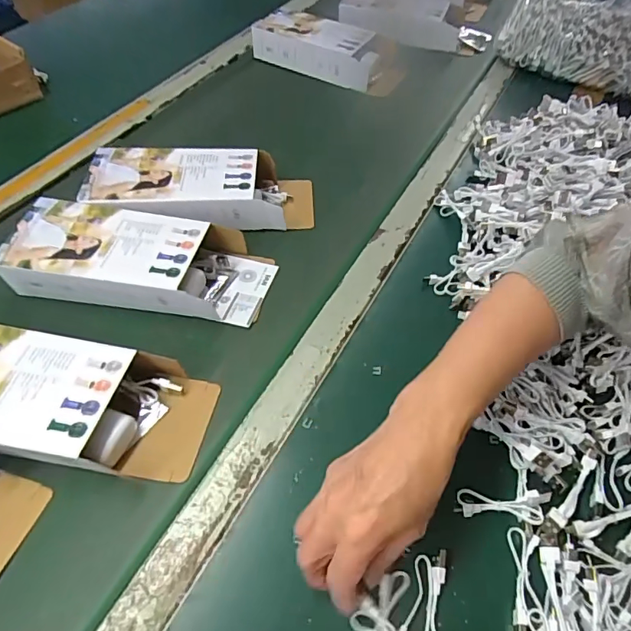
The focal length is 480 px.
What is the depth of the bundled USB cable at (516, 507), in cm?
37.6
